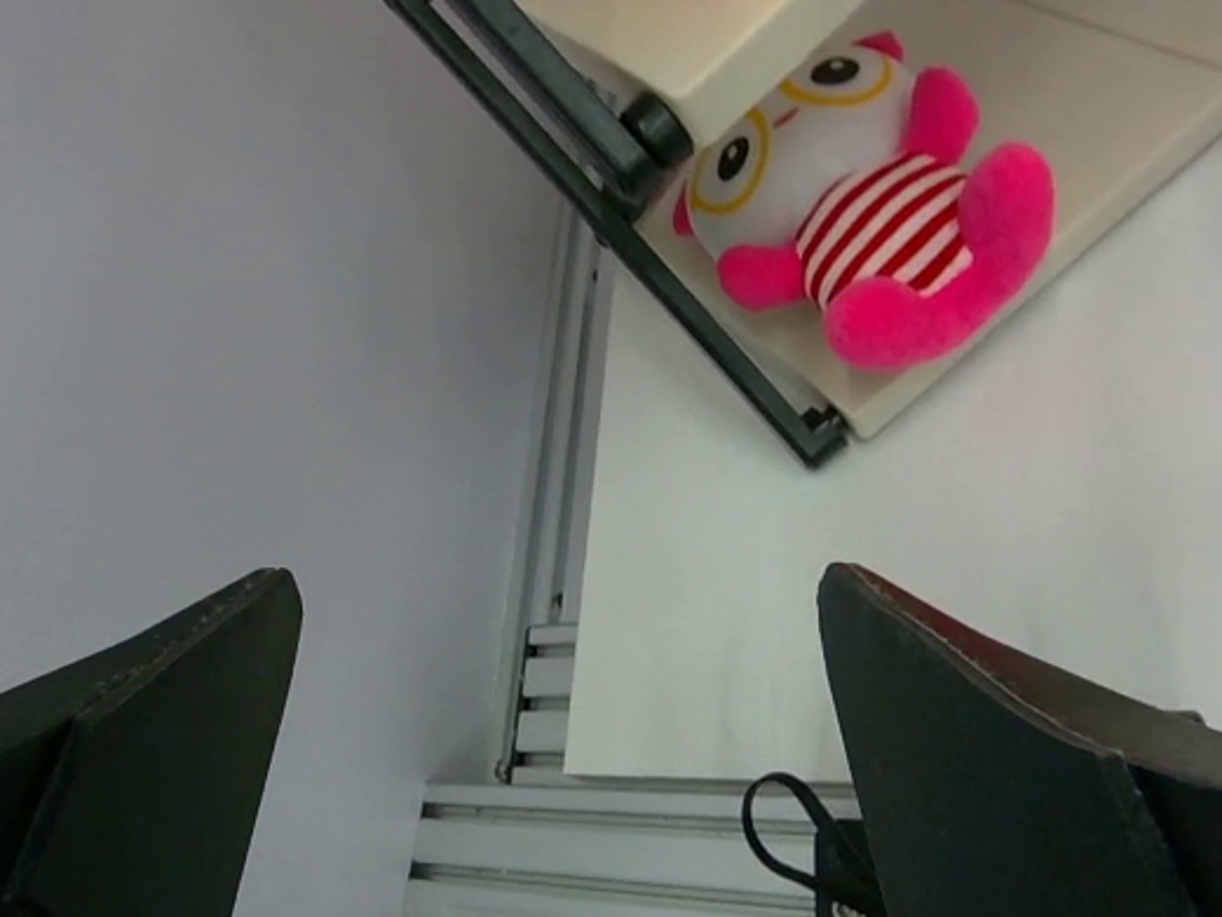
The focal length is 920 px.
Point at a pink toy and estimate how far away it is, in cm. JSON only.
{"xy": [836, 200], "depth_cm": 40.5}
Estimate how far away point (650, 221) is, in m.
0.537
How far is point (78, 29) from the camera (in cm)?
37.7
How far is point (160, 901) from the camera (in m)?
0.099
